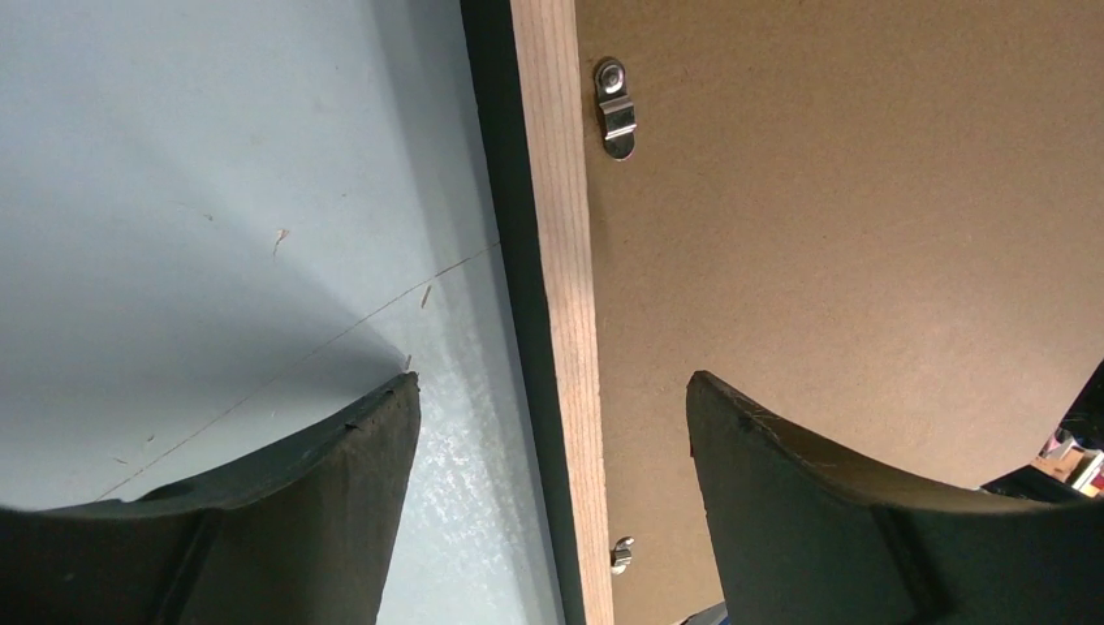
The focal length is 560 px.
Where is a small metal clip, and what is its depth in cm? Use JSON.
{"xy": [611, 81], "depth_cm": 13.0}
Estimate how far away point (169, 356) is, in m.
0.114
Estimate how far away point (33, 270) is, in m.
0.095
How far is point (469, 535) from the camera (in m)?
0.199
